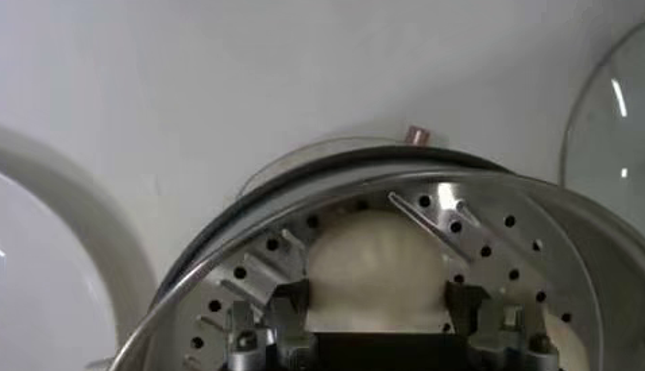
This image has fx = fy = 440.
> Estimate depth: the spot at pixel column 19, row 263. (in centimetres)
35.9 cm
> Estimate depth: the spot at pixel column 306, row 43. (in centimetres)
35.8 cm
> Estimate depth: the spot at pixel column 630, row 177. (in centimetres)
40.3 cm
